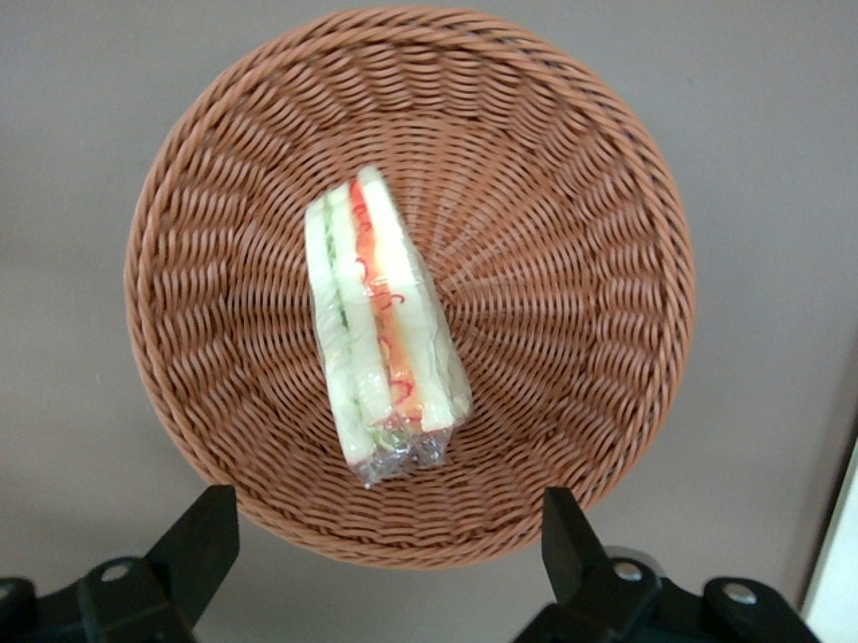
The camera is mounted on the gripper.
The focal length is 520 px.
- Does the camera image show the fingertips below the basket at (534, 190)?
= yes
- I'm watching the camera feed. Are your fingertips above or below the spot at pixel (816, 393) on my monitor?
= below
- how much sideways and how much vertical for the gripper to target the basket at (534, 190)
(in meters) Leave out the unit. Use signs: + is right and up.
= [+0.071, +0.107]
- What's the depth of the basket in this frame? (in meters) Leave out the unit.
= 0.295
